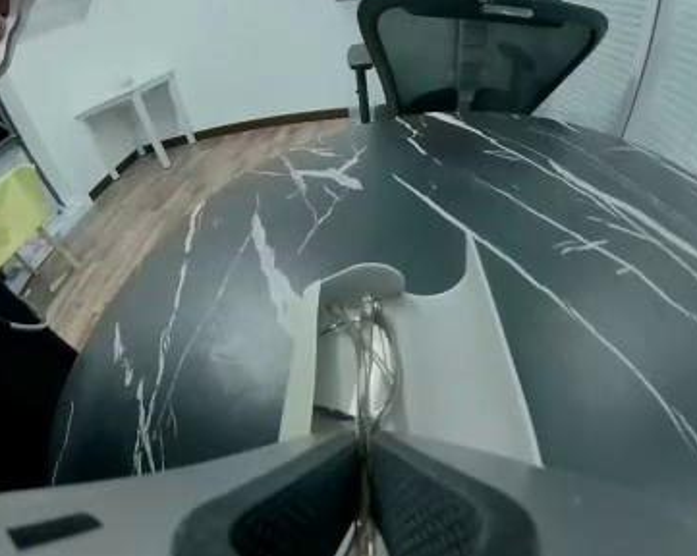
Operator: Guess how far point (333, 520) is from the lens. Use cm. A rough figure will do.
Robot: 8 centimetres
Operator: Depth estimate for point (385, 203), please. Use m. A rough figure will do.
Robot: 0.25 metres
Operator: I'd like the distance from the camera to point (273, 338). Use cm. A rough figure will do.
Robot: 17 centimetres
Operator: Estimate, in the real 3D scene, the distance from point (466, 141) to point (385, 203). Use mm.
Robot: 166 millimetres
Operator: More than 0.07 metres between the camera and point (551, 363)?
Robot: Yes
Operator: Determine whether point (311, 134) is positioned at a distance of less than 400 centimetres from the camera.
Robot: Yes
